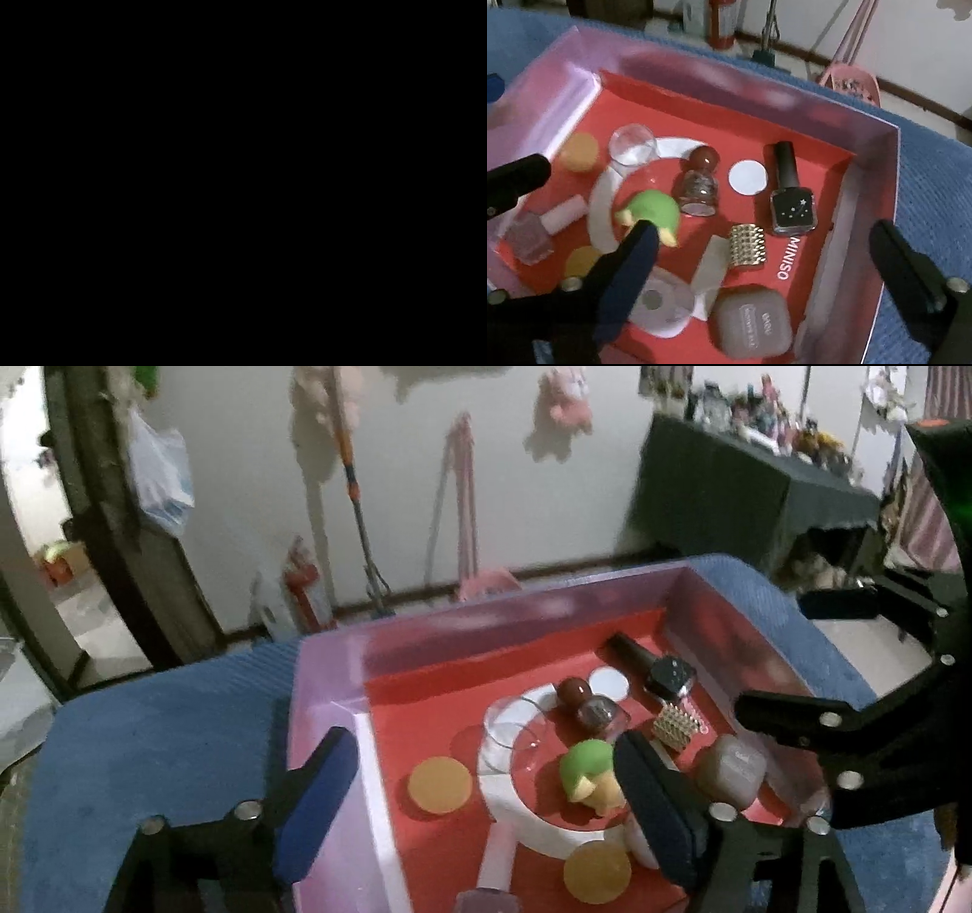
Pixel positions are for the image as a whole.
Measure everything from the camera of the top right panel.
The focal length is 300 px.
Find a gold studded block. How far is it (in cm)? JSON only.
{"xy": [747, 246], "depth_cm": 19.7}
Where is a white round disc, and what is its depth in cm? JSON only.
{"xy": [748, 178], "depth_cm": 25.0}
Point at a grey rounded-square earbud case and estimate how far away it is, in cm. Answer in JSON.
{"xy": [753, 326], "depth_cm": 16.8}
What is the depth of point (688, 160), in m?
0.25
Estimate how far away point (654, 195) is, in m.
0.20
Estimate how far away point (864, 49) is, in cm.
127.2
